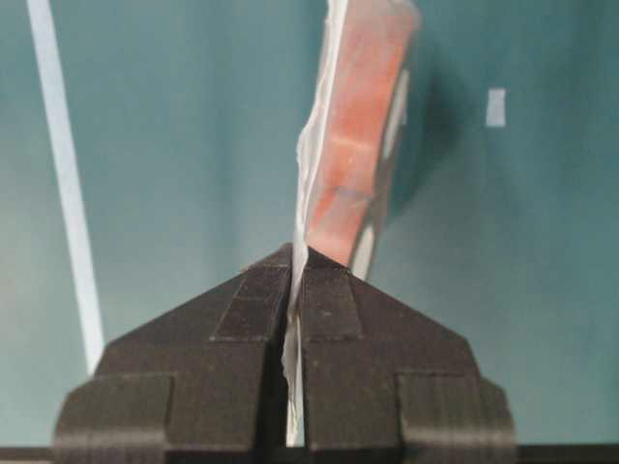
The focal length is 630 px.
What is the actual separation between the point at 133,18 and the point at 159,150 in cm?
7.5

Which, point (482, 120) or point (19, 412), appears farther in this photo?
point (19, 412)

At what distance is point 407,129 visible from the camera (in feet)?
1.092

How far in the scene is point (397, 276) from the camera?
36.1 centimetres

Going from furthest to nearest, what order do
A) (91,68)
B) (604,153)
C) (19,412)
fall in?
(19,412) > (91,68) > (604,153)

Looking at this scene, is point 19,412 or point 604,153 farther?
point 19,412

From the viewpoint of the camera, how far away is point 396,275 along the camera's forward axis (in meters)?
0.361

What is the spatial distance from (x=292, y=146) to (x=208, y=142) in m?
0.051

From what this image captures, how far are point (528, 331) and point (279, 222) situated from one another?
6.08 inches

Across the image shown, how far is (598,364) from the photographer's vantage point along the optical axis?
0.349 meters

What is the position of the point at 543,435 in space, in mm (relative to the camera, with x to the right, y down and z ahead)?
(140, 115, 371)

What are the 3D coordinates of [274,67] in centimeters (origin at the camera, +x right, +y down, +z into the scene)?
(-1.7, -9.4, 34.1)

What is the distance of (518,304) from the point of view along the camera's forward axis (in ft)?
1.145

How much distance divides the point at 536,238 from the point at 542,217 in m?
0.012

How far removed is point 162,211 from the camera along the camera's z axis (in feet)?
1.277

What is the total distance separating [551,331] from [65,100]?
315 millimetres

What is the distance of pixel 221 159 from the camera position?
36.7 cm

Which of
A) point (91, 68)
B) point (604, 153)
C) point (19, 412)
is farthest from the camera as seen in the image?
point (19, 412)

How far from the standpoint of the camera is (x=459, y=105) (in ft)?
1.063

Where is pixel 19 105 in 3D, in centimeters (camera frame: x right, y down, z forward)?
(-17.8, -8.4, 39.0)

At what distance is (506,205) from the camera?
0.334 m

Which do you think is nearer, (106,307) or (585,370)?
(585,370)

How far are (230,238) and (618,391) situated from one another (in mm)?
239
